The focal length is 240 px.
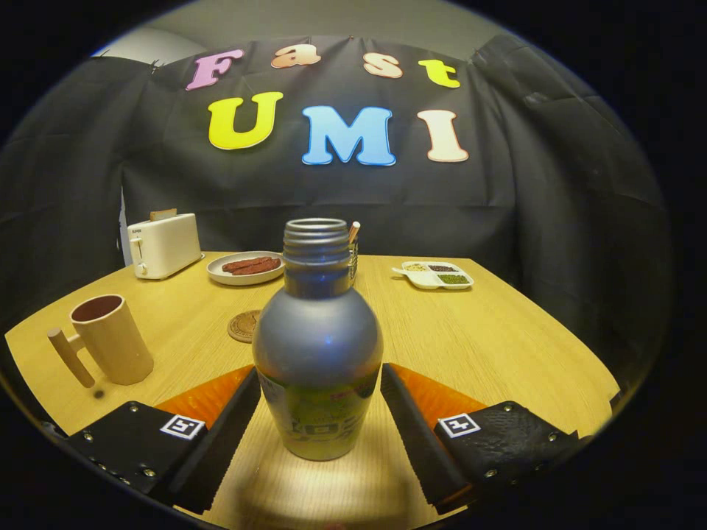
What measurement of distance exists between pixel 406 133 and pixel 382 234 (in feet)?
1.358

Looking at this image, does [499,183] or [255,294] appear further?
[499,183]

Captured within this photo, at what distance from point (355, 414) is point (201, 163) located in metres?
1.011

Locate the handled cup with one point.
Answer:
(108, 340)

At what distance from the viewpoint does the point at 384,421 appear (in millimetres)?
158

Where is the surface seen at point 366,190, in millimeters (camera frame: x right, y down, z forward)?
(46, -274, 741)

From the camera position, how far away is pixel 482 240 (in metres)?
0.733

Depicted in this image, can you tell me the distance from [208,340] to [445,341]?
0.303m

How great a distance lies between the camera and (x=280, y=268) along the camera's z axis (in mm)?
481

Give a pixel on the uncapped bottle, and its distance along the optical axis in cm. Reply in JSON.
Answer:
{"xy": [318, 346], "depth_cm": 8.5}

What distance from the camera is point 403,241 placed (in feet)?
2.515

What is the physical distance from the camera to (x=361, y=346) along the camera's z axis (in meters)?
0.093

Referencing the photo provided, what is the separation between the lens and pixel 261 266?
0.502m

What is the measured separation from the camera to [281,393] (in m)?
0.088

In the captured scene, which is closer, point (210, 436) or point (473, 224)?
point (210, 436)

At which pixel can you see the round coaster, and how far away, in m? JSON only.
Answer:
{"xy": [242, 326], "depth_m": 0.289}

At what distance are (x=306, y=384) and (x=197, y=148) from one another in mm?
1040

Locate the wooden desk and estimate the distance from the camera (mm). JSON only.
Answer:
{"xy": [495, 346], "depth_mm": 260}

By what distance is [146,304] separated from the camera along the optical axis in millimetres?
325

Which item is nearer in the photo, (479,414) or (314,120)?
(479,414)

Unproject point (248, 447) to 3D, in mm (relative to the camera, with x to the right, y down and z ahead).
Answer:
(-73, 157, 116)
